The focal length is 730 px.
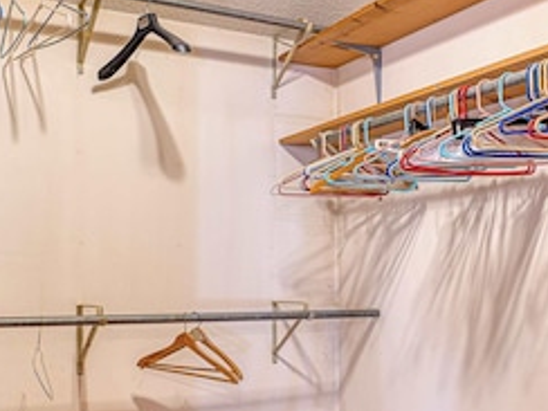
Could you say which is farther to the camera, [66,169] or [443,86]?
[66,169]

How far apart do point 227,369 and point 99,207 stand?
785 mm

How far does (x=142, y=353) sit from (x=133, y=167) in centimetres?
71

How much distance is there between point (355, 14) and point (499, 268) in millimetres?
1007

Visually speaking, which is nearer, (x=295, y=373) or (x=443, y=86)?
(x=443, y=86)

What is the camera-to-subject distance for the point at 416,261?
273cm

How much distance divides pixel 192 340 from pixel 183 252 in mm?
351

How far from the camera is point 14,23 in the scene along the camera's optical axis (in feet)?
8.54

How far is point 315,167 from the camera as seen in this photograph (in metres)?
2.38

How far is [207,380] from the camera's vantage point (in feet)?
9.19

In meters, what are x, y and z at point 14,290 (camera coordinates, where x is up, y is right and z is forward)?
(-0.30, -0.91, 2.50)

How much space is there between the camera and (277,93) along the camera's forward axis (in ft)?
10.1

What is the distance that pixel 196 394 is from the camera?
2.78m

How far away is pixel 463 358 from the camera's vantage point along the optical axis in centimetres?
247

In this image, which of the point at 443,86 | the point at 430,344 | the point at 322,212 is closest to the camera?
the point at 443,86

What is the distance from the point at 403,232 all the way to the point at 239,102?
0.84m

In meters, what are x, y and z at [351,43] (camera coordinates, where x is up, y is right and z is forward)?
(0.63, 0.30, 2.94)

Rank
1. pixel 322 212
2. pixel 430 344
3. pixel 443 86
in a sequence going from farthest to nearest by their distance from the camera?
1. pixel 322 212
2. pixel 430 344
3. pixel 443 86

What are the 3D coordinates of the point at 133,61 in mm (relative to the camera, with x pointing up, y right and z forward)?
(534, -533, 2794)

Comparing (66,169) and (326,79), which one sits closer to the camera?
(66,169)

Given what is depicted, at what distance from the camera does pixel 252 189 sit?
9.79 ft

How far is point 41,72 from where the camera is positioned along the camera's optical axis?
2.62 m

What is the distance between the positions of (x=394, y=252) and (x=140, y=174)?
1025 mm
